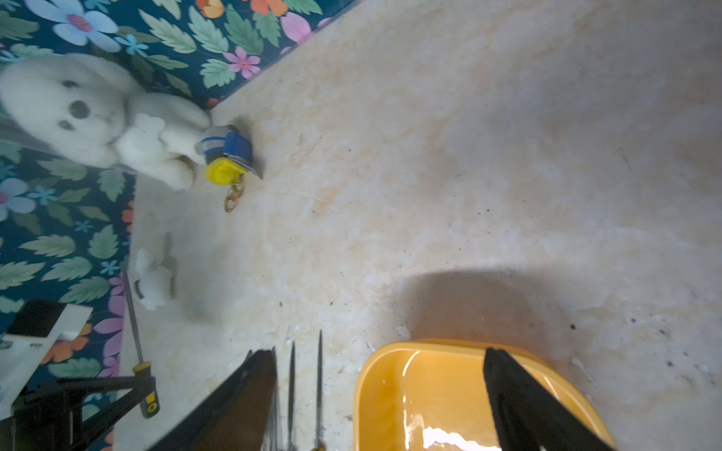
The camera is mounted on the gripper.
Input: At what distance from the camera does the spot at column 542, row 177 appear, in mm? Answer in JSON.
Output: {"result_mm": 223}
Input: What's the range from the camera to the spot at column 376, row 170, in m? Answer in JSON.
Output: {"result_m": 0.304}
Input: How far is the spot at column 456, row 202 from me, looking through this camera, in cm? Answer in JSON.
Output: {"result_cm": 25.4}
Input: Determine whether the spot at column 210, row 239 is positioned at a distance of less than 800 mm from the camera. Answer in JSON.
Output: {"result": true}
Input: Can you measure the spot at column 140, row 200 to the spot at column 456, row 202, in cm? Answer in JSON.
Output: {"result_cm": 74.7}
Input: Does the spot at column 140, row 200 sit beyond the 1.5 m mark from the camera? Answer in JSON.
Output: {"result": false}
